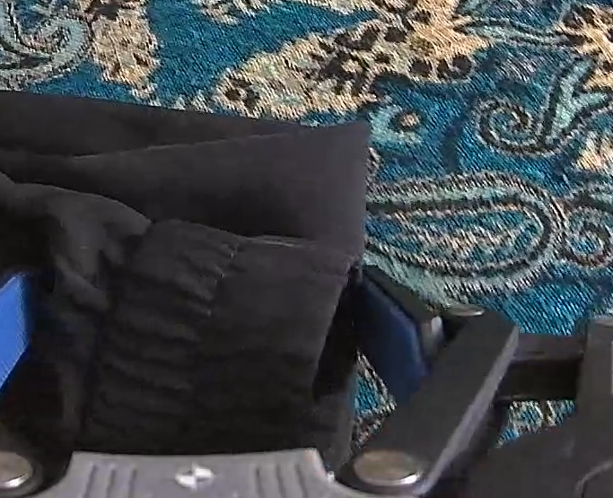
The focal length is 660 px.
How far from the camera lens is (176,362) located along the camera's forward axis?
12.1cm

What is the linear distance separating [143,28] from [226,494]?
0.577ft

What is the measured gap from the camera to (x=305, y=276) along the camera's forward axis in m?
0.12

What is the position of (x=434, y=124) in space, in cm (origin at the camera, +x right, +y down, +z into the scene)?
(3.5, -3.3, 18.0)

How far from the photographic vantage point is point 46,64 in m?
0.20

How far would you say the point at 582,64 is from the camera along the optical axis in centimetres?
18.1

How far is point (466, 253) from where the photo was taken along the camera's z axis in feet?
0.56

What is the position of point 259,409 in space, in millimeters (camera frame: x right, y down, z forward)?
(-8, 29, 120)

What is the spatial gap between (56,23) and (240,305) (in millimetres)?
141

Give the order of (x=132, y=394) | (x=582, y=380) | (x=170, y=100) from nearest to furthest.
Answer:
(x=582, y=380)
(x=132, y=394)
(x=170, y=100)

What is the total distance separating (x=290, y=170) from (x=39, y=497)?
9.8 centimetres

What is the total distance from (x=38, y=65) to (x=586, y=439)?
196 millimetres

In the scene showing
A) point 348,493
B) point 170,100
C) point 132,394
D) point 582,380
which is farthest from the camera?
point 170,100

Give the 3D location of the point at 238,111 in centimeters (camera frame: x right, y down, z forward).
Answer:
(-1.9, -3.9, 18.8)

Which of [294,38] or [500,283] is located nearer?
[500,283]

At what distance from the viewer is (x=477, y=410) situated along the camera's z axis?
7.6 centimetres

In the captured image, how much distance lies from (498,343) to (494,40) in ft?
0.40

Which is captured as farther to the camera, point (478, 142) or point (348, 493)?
point (478, 142)

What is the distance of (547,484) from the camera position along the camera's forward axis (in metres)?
0.06

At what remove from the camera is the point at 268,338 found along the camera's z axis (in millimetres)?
121

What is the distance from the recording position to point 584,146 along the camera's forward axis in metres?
0.17

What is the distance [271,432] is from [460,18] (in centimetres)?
13.3

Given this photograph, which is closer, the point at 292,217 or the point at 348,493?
the point at 348,493
